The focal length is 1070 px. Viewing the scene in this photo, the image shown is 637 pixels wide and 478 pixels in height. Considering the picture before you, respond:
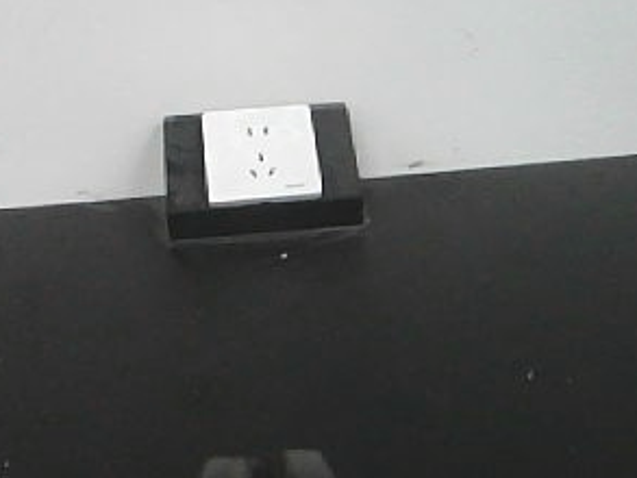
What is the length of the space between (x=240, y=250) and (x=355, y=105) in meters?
0.168

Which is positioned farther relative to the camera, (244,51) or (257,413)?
(244,51)

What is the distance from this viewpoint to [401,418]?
58.5 centimetres

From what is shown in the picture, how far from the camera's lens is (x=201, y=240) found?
0.791 metres

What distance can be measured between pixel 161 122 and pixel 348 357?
0.299m

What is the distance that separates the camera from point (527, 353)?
636mm

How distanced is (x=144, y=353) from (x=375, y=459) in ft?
0.575

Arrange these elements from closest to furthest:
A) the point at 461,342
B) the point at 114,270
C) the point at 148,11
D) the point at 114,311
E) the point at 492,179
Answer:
the point at 461,342
the point at 114,311
the point at 114,270
the point at 148,11
the point at 492,179

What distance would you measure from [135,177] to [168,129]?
0.203ft

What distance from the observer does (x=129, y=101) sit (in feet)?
2.738

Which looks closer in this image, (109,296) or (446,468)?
(446,468)

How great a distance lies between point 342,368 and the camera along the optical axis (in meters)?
0.630

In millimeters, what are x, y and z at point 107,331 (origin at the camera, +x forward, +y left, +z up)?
(678, 136, -60)

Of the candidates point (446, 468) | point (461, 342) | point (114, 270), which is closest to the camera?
point (446, 468)

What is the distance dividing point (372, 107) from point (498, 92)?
102 mm

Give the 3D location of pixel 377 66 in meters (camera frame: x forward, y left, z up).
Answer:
(0.847, -0.046, 0.137)

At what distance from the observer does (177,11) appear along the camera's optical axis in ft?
2.650

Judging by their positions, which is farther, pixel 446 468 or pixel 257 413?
pixel 257 413

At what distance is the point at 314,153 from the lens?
812 millimetres

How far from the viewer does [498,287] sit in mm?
708

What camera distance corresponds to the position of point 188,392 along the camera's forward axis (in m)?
0.614

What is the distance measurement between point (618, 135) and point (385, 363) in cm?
37.2

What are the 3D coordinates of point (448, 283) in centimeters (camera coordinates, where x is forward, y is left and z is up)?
(71.8, -8.7, -3.0)
